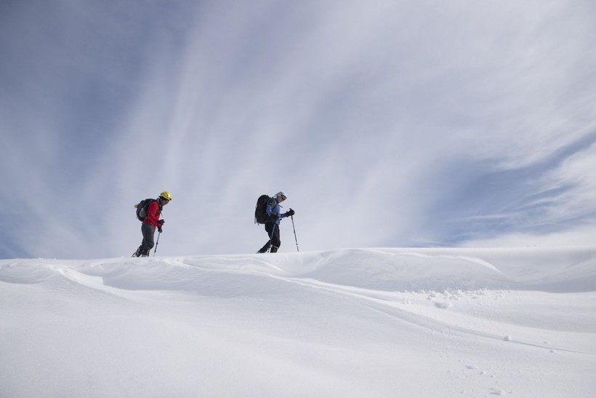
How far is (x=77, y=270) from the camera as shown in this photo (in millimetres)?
5309

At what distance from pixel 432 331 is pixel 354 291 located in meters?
1.22

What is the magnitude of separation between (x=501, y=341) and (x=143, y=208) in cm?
858

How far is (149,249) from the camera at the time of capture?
8469mm

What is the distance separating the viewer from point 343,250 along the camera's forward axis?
5.23 meters

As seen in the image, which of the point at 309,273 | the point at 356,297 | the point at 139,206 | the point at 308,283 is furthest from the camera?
the point at 139,206

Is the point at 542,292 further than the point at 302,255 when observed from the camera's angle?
No

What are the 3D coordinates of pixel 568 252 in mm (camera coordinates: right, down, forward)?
(3720, 739, 4102)

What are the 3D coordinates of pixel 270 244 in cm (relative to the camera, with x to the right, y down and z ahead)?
(-84, 138, 899)

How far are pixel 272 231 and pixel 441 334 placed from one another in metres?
6.69

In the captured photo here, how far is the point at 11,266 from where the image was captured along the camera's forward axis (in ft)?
16.8

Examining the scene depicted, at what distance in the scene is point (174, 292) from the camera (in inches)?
161

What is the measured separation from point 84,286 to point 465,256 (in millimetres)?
5423

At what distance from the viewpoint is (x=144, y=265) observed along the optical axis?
16.6 ft

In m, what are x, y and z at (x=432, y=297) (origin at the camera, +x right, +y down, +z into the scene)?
(1.62, 1.18, 3.59)

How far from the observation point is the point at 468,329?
2.68 metres

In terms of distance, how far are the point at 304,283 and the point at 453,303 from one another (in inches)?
68.8

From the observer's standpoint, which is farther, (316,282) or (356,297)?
(316,282)

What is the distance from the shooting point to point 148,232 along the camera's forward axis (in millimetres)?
8391

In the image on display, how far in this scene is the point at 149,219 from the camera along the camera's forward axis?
8445 millimetres

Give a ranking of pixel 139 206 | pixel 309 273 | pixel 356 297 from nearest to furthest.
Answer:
pixel 356 297, pixel 309 273, pixel 139 206

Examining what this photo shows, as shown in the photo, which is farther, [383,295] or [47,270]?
[47,270]

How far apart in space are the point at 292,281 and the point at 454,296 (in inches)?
77.2
